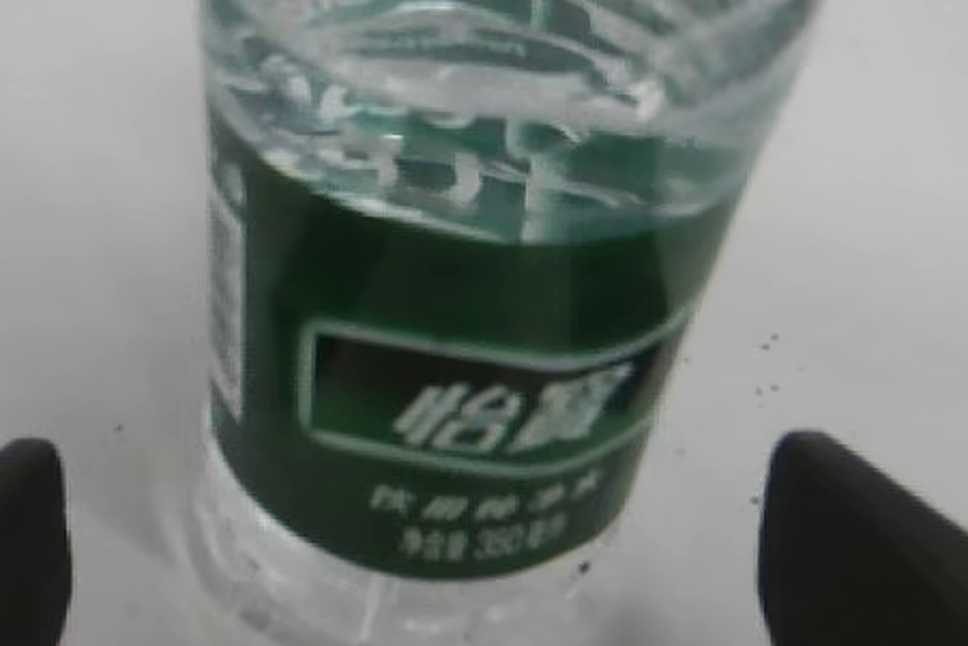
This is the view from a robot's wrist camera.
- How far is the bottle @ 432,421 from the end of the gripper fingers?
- 2.3 centimetres
